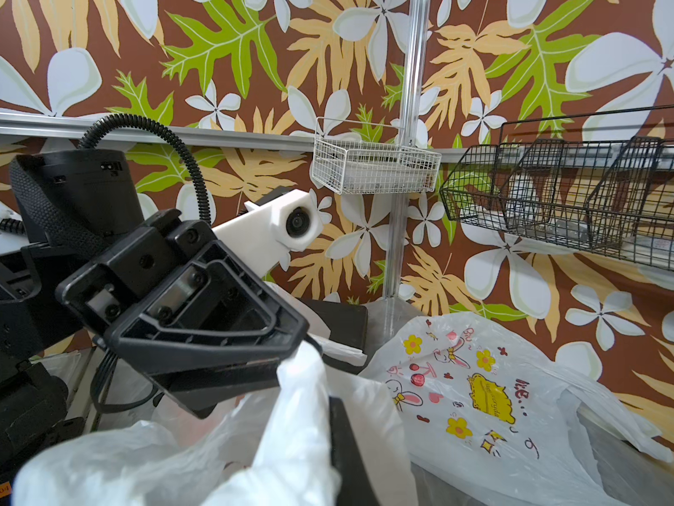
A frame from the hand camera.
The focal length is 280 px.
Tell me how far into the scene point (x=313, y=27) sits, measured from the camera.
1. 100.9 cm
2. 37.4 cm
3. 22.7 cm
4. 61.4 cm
4
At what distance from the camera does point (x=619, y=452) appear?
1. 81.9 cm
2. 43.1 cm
2
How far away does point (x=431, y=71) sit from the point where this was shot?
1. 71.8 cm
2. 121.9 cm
1
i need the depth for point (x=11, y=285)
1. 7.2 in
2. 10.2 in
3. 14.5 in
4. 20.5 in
1
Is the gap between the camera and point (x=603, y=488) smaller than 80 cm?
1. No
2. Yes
2
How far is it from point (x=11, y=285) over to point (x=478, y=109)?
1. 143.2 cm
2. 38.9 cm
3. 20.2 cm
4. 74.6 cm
4
